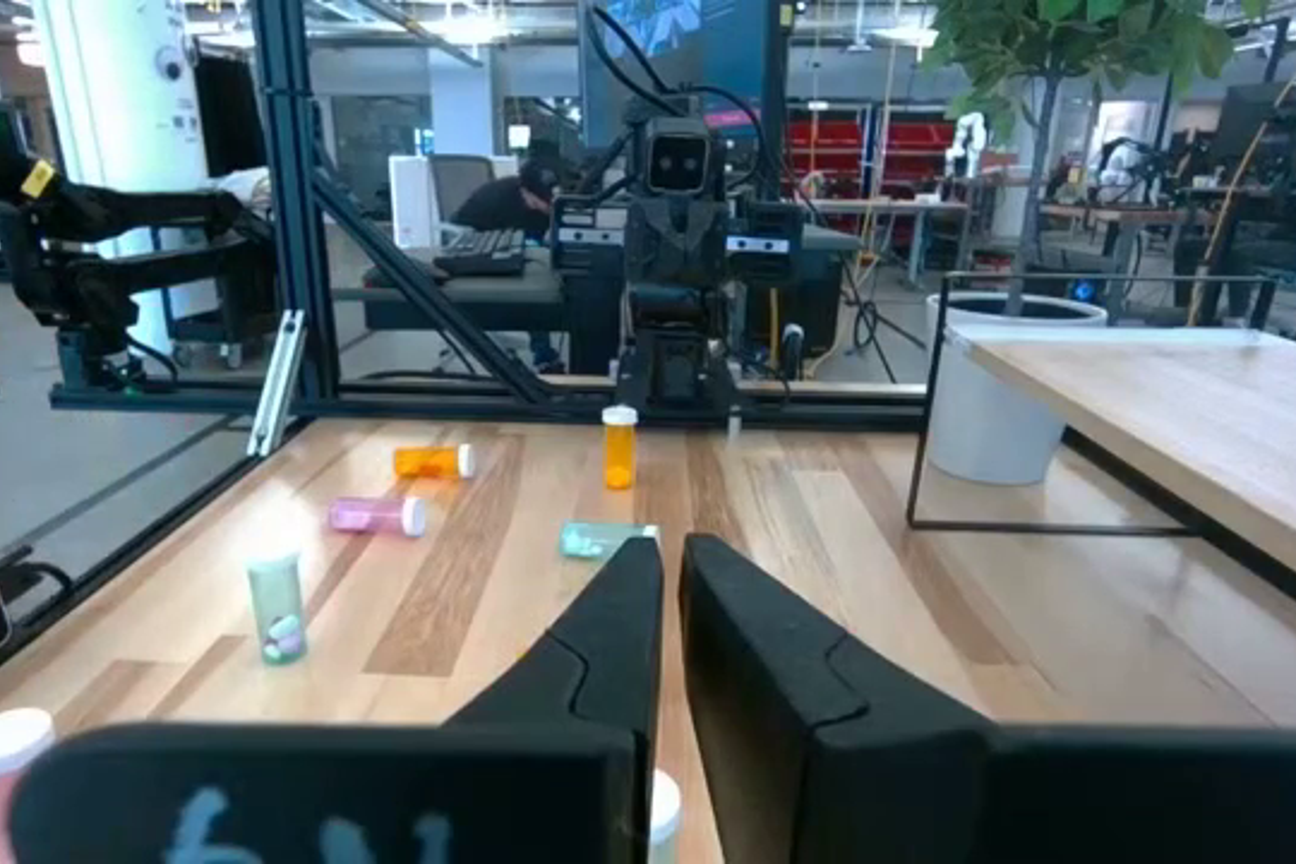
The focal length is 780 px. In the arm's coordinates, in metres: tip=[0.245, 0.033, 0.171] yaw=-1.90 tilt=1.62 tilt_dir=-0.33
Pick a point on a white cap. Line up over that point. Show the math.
White cap: at (3, 742)
Where the gripper would land: below the image
Offset right in the image ≈ -0.226 m
Offset up in the image ≈ 0.132 m
Image right, in the arm's axes = (cos(yaw), sin(yaw)) = (cos(-1.90), sin(-1.90)) = (-0.323, -0.946)
Image up, in the arm's axes = (-sin(yaw), cos(yaw)) = (0.946, -0.323)
Move = offset right × image right + offset up × image up = -0.226 × (-0.323, -0.946) + 0.132 × (0.946, -0.323) = (0.198, 0.171) m
Target = tip + move = (0.245, 0.033) + (0.198, 0.171) = (0.443, 0.204) m
Distance to move = √(0.198² + 0.171²) = 0.262 m
Already lined up (within 0.02 m)? 0.262 ≥ 0.02, so no
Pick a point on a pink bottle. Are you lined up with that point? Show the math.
Pink bottle: at (361, 514)
Where the gripper would land: below the image
Offset right in the image ≈ -0.167 m
Offset up in the image ≈ 0.367 m
Image right, in the arm's axes = (cos(yaw), sin(yaw)) = (cos(-1.90), sin(-1.90)) = (-0.323, -0.946)
Image up, in the arm's axes = (-sin(yaw), cos(yaw)) = (0.946, -0.323)
Move = offset right × image right + offset up × image up = -0.167 × (-0.323, -0.946) + 0.367 × (0.946, -0.323) = (0.401, 0.039) m
Target = tip + move = (0.245, 0.033) + (0.401, 0.039) = (0.646, 0.072) m
Distance to move = √(0.401² + 0.039²) = 0.403 m
Lined up (within 0.02 m)? 0.403 ≥ 0.02, so no
